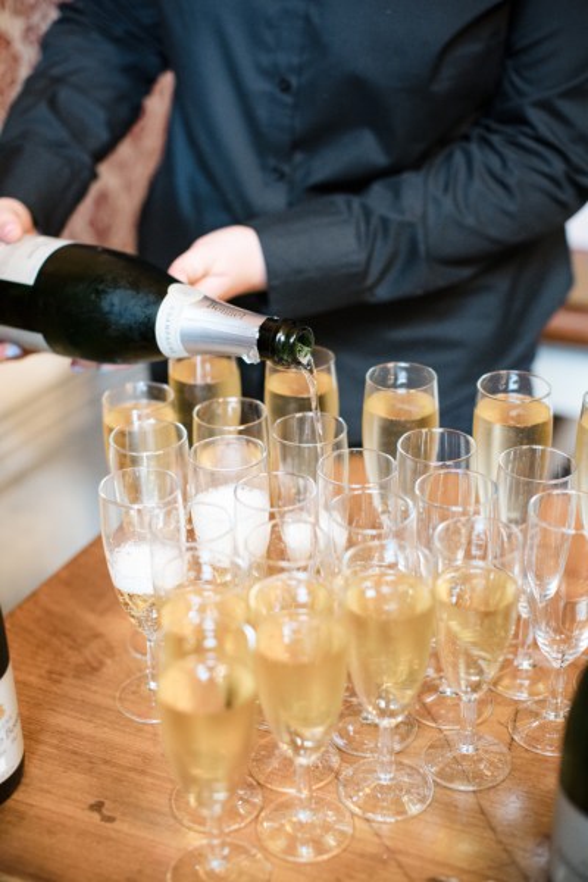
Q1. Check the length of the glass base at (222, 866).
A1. 58 millimetres

